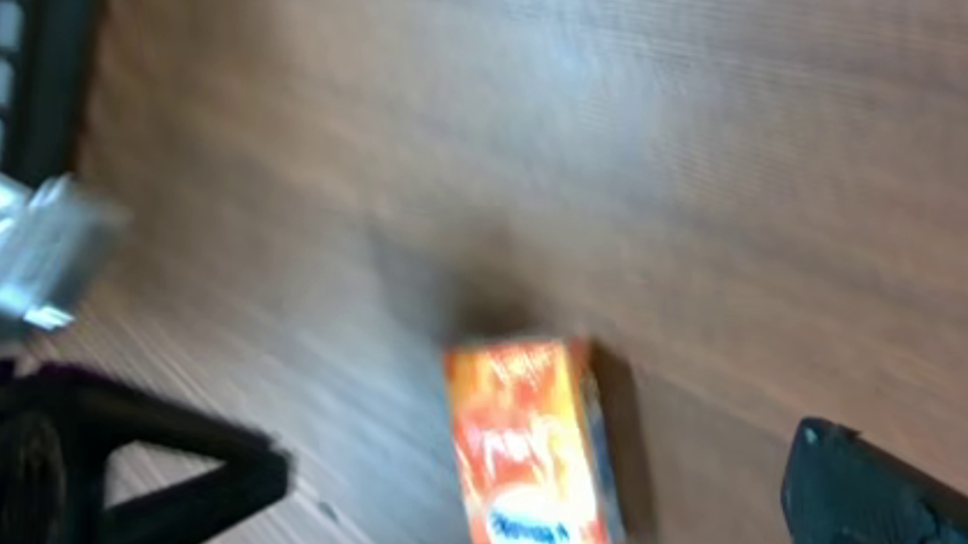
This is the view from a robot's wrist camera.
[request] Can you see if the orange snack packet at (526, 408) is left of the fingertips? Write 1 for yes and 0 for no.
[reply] 0
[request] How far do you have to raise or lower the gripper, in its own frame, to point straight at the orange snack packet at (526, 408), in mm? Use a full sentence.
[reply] In the gripper frame, the vertical correction needed to align with the orange snack packet at (526, 408) is 106 mm down.
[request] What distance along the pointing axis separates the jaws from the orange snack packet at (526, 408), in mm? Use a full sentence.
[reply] Measured along the approach axis, the fingertips are short of the orange snack packet at (526, 408) by 127 mm.
